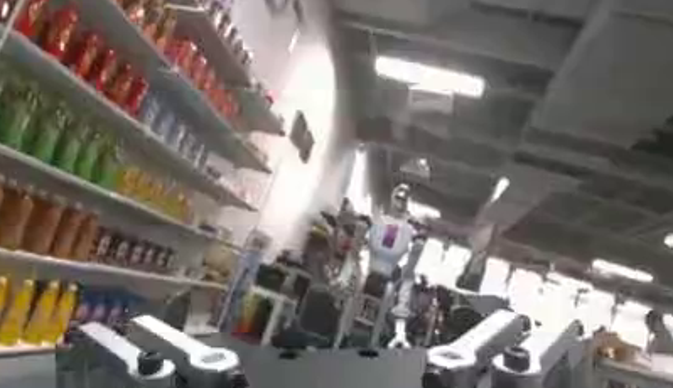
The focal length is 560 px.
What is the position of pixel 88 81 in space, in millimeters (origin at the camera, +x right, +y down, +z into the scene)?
(-953, -429, 2053)

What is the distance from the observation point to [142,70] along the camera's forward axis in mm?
2547

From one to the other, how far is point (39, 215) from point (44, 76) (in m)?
0.600

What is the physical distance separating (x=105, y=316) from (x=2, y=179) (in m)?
1.525

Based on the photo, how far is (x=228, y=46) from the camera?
300.9 cm

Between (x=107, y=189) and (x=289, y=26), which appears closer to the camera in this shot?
(x=107, y=189)

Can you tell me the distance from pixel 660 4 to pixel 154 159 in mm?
3453

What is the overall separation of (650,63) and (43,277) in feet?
15.441

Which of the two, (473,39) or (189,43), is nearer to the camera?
(189,43)

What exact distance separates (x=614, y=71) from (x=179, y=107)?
12.647 feet

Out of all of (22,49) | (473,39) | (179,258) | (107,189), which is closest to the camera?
(22,49)

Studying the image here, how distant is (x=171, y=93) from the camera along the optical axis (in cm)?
290.6

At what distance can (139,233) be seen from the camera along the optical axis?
10.937 ft

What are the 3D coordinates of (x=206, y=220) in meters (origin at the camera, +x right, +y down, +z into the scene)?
(-1.069, 0.211, 4.513)

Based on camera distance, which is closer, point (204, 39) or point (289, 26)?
point (204, 39)

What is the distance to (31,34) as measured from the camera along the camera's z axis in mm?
1724

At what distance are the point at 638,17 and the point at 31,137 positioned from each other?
407.5 cm

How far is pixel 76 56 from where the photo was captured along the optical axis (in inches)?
77.43

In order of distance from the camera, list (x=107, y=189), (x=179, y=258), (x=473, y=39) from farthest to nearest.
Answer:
(x=473, y=39) → (x=179, y=258) → (x=107, y=189)

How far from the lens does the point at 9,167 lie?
1922 millimetres

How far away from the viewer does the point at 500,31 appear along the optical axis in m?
6.072

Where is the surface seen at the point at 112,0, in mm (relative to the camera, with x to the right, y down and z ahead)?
(-796, -683, 1886)

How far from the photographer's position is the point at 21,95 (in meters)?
1.828
